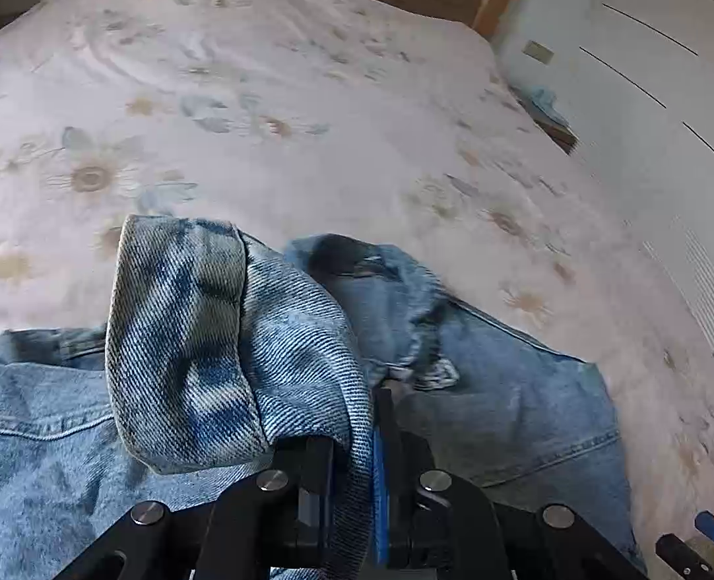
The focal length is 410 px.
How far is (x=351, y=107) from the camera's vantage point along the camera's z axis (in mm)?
669

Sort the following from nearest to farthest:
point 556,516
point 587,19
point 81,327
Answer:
point 556,516
point 81,327
point 587,19

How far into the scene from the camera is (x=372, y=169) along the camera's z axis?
1.787ft

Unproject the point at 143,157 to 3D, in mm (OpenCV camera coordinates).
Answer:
(-254, -159, 420)

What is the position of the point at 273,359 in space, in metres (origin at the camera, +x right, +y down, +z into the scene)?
(-0.025, 0.021, 0.118)

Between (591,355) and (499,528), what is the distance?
0.462 metres

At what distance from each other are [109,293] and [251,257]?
232 millimetres

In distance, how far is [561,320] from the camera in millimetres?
463

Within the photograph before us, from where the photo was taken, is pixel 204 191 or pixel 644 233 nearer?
pixel 204 191

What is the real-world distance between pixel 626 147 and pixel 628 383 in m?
1.551

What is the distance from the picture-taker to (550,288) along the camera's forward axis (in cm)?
50.1

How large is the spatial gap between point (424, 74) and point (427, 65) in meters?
0.119

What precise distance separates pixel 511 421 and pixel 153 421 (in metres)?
0.315

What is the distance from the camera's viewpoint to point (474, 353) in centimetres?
37.0

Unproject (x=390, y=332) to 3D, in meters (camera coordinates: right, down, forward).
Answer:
(0.030, 0.037, 0.356)

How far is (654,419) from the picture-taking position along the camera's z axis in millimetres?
404

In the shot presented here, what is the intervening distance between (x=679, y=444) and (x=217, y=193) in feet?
2.189

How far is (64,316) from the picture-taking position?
26.0cm

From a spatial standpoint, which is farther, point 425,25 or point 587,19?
point 587,19

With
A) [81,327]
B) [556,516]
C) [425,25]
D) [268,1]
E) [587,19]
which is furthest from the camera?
[587,19]

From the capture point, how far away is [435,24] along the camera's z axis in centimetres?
128.1

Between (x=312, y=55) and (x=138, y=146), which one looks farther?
(x=312, y=55)

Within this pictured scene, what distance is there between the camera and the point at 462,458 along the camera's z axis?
291mm
